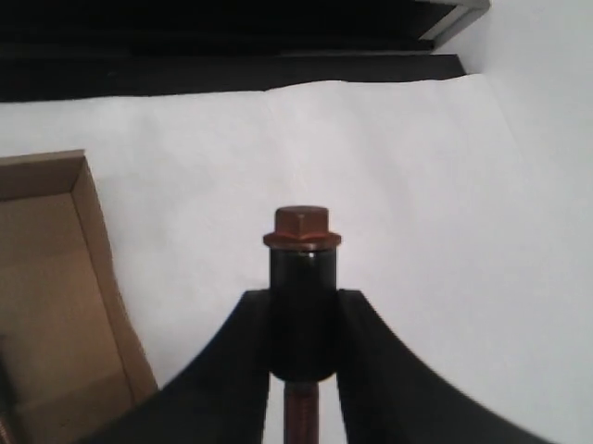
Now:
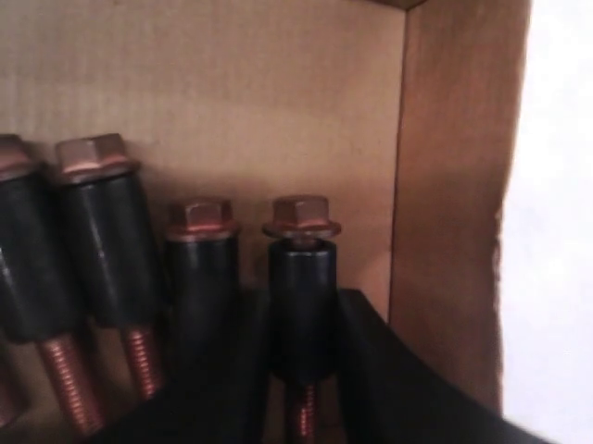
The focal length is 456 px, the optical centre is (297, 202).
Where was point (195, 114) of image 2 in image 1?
out of view
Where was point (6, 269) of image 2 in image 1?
out of view
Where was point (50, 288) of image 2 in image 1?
out of view
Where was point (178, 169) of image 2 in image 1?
out of view
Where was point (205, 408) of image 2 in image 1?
on the gripper
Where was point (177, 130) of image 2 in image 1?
out of view
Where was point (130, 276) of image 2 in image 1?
out of view
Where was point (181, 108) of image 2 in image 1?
out of view
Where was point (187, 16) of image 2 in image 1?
out of view
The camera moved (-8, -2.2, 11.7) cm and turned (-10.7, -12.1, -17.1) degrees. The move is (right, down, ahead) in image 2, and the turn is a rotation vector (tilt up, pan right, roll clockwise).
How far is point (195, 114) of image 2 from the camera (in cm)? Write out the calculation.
Match in image 1: out of view, so can't triangulate
Estimated depth ≈ 12.8 cm
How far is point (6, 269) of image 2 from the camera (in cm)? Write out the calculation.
Match in image 1: out of view, so can't triangulate
Estimated depth ≈ 9.7 cm
